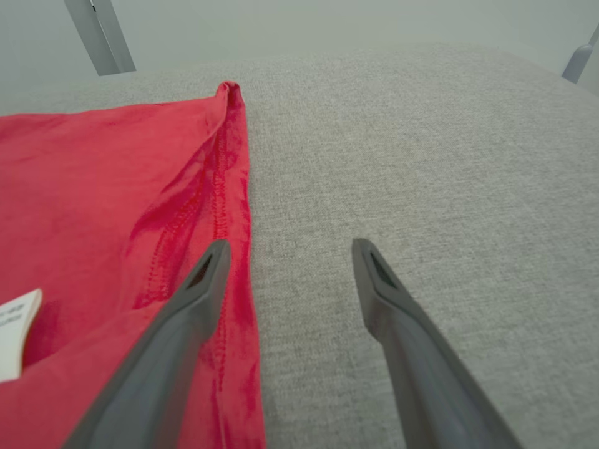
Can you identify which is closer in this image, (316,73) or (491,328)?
(491,328)

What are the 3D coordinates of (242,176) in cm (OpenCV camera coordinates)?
(-2.8, -2.4, 15.3)

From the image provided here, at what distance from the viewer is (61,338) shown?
100 mm

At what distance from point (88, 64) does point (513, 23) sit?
83.6cm

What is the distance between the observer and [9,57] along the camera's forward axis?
0.508 meters

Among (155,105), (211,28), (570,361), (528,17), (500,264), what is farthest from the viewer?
(528,17)

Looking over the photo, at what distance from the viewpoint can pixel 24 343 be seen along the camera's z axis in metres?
0.097

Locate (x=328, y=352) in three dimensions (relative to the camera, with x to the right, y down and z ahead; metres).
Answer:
(0.010, 0.043, 0.104)

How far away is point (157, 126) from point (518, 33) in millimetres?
778

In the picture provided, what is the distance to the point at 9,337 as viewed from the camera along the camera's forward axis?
9.0 centimetres

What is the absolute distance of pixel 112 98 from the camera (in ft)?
0.767

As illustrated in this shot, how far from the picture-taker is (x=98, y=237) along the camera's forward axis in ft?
0.420

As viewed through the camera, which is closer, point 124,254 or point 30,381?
point 30,381

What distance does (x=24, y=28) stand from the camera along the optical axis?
483 mm

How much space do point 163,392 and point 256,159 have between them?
0.133 m

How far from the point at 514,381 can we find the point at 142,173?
0.581ft

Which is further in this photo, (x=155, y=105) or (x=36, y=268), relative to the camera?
(x=155, y=105)

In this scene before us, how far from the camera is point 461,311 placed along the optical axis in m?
0.114

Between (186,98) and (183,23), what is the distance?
1.344ft

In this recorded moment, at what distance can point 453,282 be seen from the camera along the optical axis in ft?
0.401

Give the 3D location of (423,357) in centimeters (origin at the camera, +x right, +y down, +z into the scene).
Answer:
(2.6, 2.8, 6.6)

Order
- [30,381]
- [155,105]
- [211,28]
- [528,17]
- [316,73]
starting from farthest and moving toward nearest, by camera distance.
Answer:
[528,17] > [211,28] > [316,73] > [155,105] > [30,381]

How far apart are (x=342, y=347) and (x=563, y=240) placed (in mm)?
110
